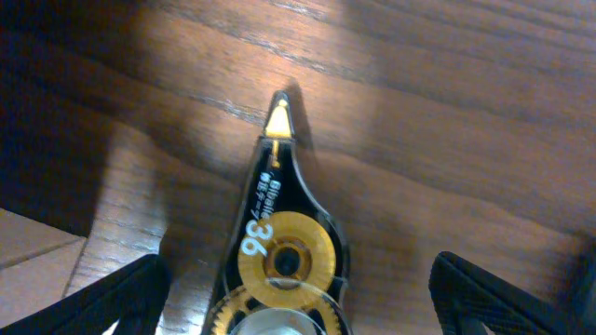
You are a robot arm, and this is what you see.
Give me the range from the camera to the surface at (580, 310). Give it in m. Number only. -> 0.104
what depth is the surface at (153, 133) at
Give it in m. Number only. -> 0.100
depth check: the surface at (356, 317) vs the surface at (469, 316), which is farther -> surface at (356, 317)
Distance of the surface at (118, 229) from the lens (m)? Number only. -> 0.099
In this picture, how far from the camera is the surface at (261, 212) (m)? Number only. -> 0.089
